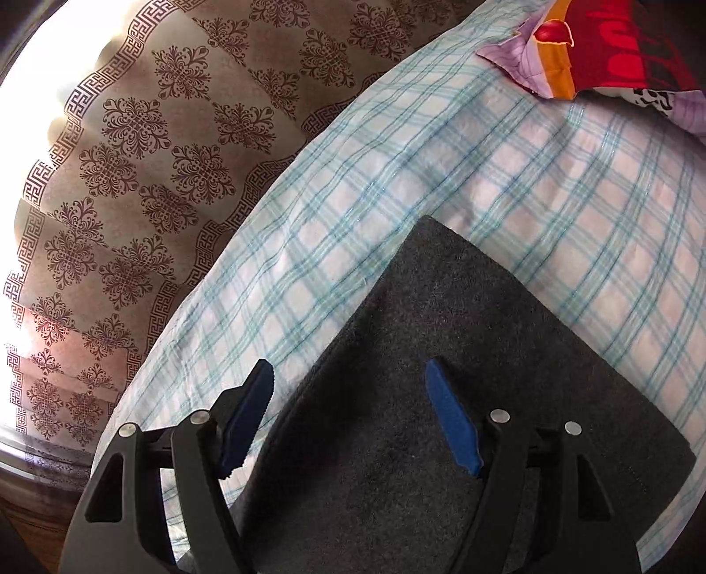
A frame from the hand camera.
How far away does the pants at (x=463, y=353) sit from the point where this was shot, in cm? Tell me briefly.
The scene depth at the pants at (x=463, y=353) is 11.3 cm.
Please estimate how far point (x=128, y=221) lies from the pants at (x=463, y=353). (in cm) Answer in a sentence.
A straight line from point (x=128, y=221) to the pants at (x=463, y=353) would be 50.3 cm long.
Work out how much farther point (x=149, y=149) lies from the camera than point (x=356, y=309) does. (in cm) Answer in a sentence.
Subtracting the depth of point (x=356, y=309) from that of point (x=149, y=149) gives 14.4 cm.
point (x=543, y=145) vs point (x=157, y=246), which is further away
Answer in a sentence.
Between point (x=543, y=145) and point (x=157, y=246), the one lying at greater depth is point (x=157, y=246).
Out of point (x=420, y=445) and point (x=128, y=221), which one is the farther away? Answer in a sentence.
Seen from the camera, of point (x=420, y=445) and point (x=128, y=221) the further one is point (x=128, y=221).
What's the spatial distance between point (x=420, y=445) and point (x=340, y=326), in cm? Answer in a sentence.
The vector from point (x=420, y=445) to point (x=340, y=326) has a length of 7.8 cm.
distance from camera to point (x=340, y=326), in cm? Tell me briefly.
The camera's distance to point (x=340, y=326) comes out to 15.3 cm.
